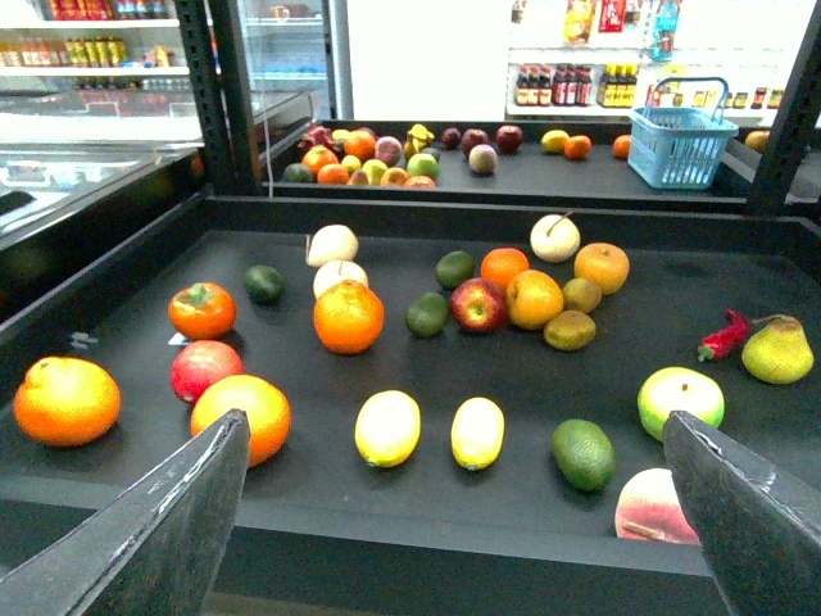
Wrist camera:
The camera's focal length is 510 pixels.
which farther the red apple at (x=205, y=371) vs the avocado ... The red apple.
object width the avocado ... 5.9 centimetres.
the green apple at (x=680, y=398) camera distance ... 54.3 centimetres.
